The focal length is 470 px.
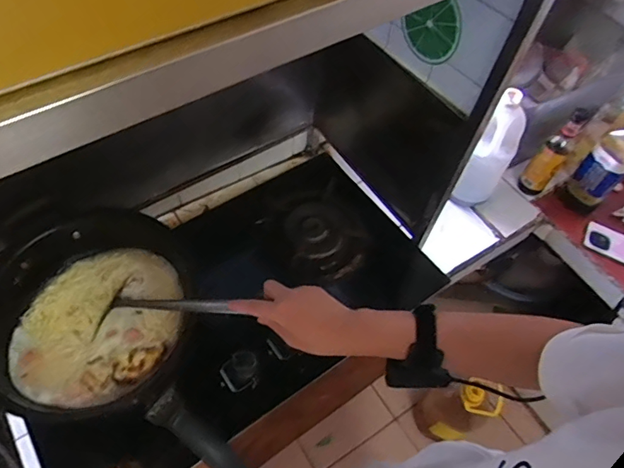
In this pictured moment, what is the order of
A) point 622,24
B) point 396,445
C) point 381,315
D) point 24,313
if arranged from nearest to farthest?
point 381,315 → point 24,313 → point 622,24 → point 396,445

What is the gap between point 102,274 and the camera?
0.754 metres

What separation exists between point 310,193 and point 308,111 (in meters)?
0.190

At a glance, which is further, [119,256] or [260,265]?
[260,265]

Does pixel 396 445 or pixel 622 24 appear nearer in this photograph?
pixel 622 24

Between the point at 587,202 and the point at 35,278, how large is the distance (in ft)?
3.556

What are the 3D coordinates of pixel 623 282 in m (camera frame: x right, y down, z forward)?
(0.647, 0.102, 0.992)

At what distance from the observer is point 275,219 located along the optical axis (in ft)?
2.946

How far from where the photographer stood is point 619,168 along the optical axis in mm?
949

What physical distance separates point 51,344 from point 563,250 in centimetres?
99.4

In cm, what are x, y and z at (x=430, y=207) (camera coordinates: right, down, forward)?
(20.9, -4.7, 83.9)

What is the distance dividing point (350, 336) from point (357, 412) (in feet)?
3.113

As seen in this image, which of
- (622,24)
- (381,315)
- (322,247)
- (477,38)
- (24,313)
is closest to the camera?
(381,315)

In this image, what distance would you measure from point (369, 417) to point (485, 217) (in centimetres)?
68.3

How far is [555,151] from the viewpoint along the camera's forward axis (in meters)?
1.008

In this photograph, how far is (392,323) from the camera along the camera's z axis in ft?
1.701

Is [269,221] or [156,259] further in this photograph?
[269,221]

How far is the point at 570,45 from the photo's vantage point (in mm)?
1213

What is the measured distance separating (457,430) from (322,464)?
38.4 cm

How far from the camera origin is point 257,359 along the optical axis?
76.3cm

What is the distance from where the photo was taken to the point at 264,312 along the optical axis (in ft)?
1.776

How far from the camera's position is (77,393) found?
64.7cm

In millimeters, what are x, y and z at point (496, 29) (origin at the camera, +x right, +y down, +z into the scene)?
(223, -247, 574)
